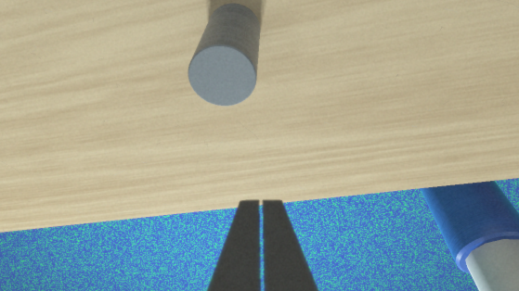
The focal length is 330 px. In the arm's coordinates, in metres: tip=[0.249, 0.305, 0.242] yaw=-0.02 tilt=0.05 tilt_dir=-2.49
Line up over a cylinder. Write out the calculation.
Cylinder: pixel (227, 56)
Spot straight below the gripper: (266, 25)
Error right in the picture ≈ -0.022 m
Error up in the picture ≈ 0.011 m (as if seen from straight overhead; perspective puts the point's pixel below the landing spot)
Picture right, in the arm's axes = (cos(yaw), sin(yaw)) = (cos(-0.02), sin(-0.02)) = (1.000, -0.020)
Picture up, in the arm's axes = (-sin(yaw), cos(yaw)) = (0.020, 1.000)
Move = error right · picture right + error up · picture up = -0.022 · (1.000, -0.020) + 0.011 · (0.020, 1.000) = (-0.022, 0.011) m
Target = tip + move = (0.249, 0.305) + (-0.022, 0.011) = (0.227, 0.316) m
Distance to move = √((-0.022)² + 0.011²) = 0.025 m
Lined up before the move (within 0.02 m)? 0.025 ≥ 0.02, so no
